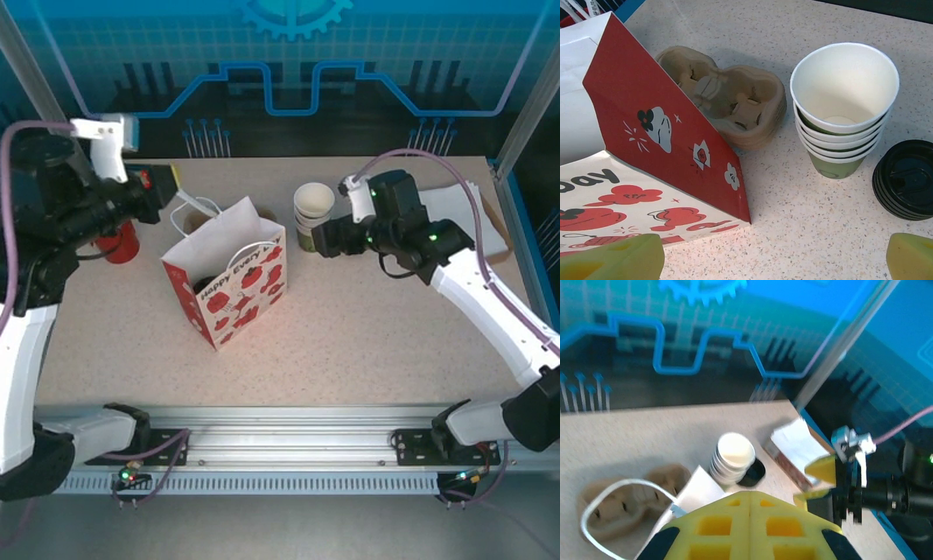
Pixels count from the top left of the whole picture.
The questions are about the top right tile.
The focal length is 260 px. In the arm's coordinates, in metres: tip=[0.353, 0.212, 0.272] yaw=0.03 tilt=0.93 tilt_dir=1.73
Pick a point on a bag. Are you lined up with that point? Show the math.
Bag: pixel (657, 135)
Going straight down, the gripper lands at: (809, 268)
Gap right in the image ≈ -0.095 m
Gap up in the image ≈ 0.084 m
Image right, in the arm's axes = (cos(yaw), sin(yaw)) = (cos(0.03), sin(0.03)) = (1.000, 0.030)
Image up, in the arm's axes = (-sin(yaw), cos(yaw)) = (-0.030, 1.000)
Move = gap right * image right + gap up * image up = -0.095 * (1.000, 0.030) + 0.084 * (-0.030, 1.000) = (-0.098, 0.081) m
New position = tip + move = (0.353, 0.212) + (-0.098, 0.081) = (0.255, 0.293) m
Distance to move = sqrt((-0.098)^2 + 0.081^2) = 0.127 m
Lined up (within 0.02 m)? 0.127 >= 0.02, so no
